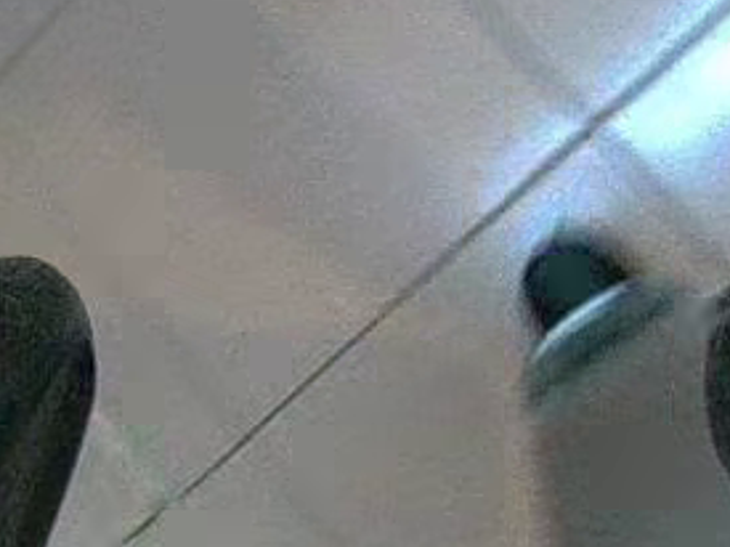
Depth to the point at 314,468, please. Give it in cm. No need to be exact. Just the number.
69
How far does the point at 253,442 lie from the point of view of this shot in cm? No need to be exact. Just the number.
70
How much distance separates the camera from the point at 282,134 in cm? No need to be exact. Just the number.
66
